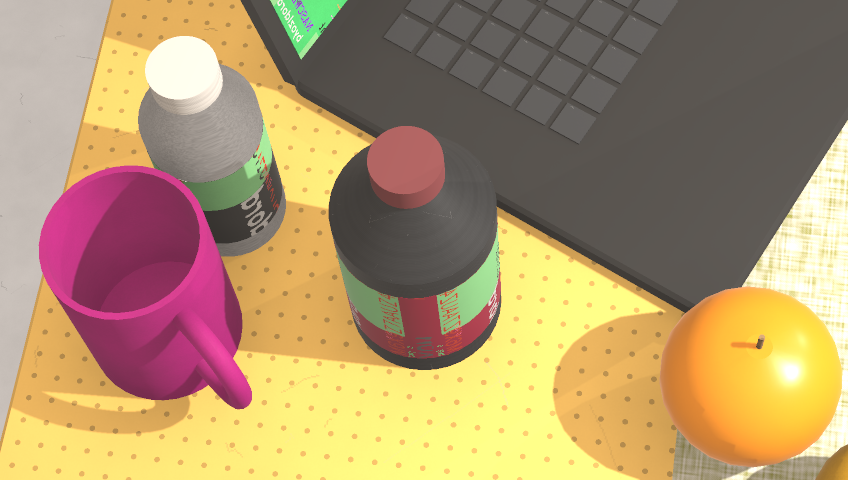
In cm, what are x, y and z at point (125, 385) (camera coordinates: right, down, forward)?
(-13.4, 6.5, 80.3)

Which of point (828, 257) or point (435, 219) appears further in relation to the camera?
point (828, 257)

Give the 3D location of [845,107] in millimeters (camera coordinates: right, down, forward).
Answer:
(198, -62, 839)

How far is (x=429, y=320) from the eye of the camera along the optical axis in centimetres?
75.6

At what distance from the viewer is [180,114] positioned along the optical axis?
0.74 meters

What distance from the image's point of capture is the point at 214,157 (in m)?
0.75

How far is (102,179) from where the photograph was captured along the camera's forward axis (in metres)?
0.75

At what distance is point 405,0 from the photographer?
34.56 inches

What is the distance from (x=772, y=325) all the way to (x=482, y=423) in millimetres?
141

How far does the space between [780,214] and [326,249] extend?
0.21 m

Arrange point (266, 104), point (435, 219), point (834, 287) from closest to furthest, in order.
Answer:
1. point (435, 219)
2. point (834, 287)
3. point (266, 104)

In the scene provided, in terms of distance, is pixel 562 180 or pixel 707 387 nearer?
pixel 707 387

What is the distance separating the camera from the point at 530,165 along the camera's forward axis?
836 mm

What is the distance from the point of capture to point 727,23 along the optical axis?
86.2cm

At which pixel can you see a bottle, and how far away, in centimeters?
(212, 142), 75.0 centimeters

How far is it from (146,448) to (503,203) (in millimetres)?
198

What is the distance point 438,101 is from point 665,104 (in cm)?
10.8

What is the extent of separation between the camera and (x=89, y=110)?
0.88 meters
